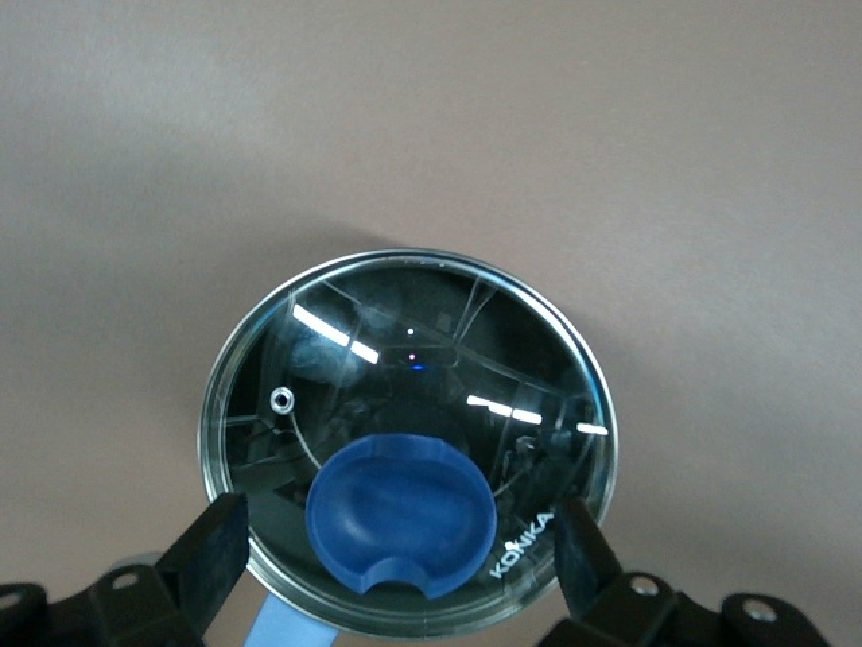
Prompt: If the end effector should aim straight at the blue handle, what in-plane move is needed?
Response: Go 6.0 centimetres to the left and 7.9 centimetres down.

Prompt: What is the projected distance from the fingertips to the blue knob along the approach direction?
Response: Roughly 0.5 centimetres.

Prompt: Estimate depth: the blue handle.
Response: 23.5 centimetres, roughly.

